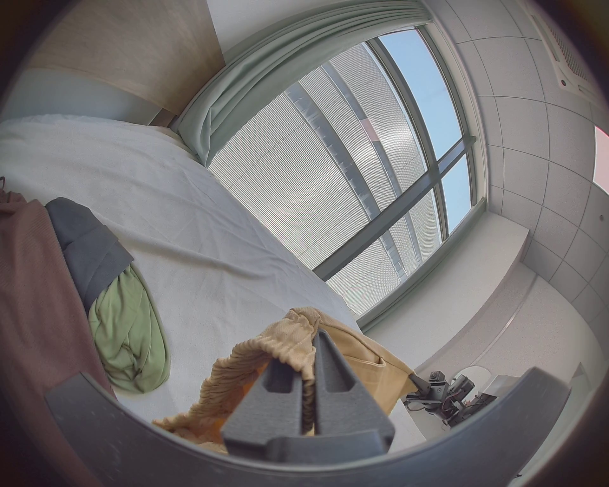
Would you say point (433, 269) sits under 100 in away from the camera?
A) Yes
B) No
A
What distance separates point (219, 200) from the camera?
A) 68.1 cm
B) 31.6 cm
A
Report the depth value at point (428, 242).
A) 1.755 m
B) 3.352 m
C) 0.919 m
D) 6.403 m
A
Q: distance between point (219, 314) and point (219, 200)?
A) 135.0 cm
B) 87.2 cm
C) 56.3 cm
C
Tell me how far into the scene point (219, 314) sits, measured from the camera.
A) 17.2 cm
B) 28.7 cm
B
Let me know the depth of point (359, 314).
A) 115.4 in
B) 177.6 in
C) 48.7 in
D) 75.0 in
D
